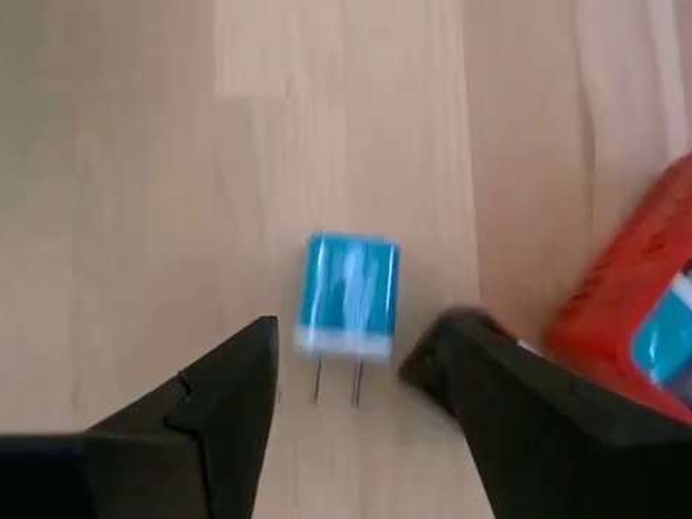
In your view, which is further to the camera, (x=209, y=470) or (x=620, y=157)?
(x=620, y=157)

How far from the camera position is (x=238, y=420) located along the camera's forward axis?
0.073 m

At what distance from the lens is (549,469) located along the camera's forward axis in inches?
2.64

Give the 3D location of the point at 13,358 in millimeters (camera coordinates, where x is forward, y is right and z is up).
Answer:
(140, -104, -31)

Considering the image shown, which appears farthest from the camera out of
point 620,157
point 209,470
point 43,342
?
point 620,157

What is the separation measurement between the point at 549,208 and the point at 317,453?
123 millimetres

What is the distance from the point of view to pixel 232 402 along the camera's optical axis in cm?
7.0

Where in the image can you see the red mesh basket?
[668, 273]

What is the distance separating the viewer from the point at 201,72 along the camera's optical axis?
160 millimetres

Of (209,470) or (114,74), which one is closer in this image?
(209,470)

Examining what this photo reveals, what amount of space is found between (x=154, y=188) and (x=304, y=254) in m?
0.055

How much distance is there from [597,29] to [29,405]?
0.249 m

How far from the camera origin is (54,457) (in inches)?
1.32

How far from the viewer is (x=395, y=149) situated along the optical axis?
0.561 ft

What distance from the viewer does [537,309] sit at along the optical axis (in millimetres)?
175

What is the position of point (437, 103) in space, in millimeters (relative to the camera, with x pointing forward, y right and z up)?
(176, 34, 59)

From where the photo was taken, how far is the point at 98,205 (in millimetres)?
150

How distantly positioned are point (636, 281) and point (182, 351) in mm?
139
